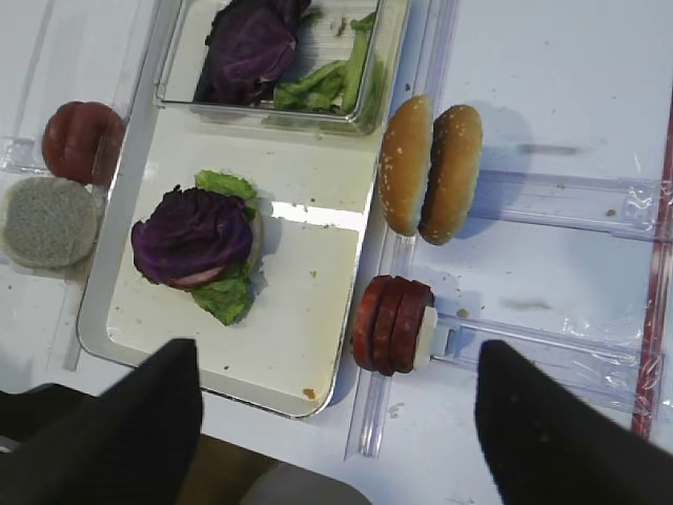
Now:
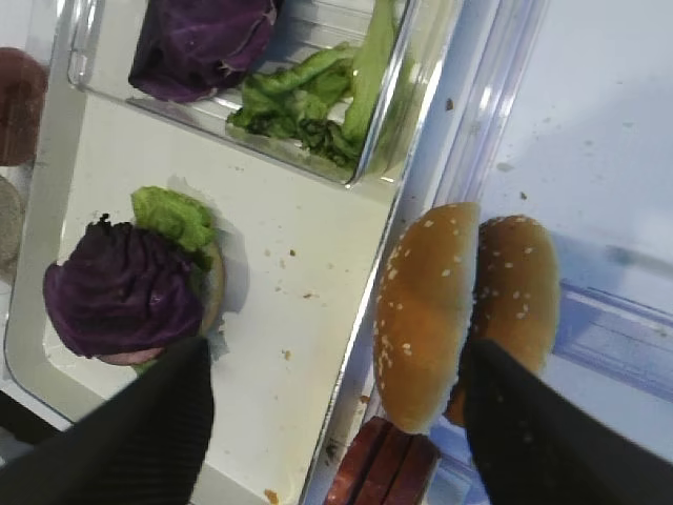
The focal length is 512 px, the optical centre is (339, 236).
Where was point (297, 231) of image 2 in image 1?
[314, 185]
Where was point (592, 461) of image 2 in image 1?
on the gripper
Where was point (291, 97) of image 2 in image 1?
[306, 98]
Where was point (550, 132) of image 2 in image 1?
[470, 88]
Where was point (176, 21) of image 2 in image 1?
[226, 61]
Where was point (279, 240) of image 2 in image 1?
[302, 193]
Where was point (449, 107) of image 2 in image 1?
[408, 88]
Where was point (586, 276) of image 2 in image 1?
[508, 166]
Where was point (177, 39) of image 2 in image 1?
[227, 71]
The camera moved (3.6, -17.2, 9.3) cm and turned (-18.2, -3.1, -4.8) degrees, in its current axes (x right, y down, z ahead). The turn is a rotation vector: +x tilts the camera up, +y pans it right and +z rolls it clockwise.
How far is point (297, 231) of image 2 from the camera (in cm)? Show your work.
In image 1: (314, 185)
Lens distortion: small
Corrected for the turn = (314, 185) rotated by (18.2, 3.1, 4.8) degrees = (353, 9)
Parallax in y = 9 - 231 = -222 px
Pixels from centre = 9 - 236 = -227 px
Depth = (focal length * move down - pixels from centre * move ahead) / parallax = (512 * (-17.2) - (-227) * 9.3) / (-222) = (-8806.4 - (-2111.1)) / (-222) = -6695.3 / (-222) = 30.2 cm
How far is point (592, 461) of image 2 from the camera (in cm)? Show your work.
In image 1: it moves with the camera, so can't triangulate
Estimated depth ~ 7.1 cm
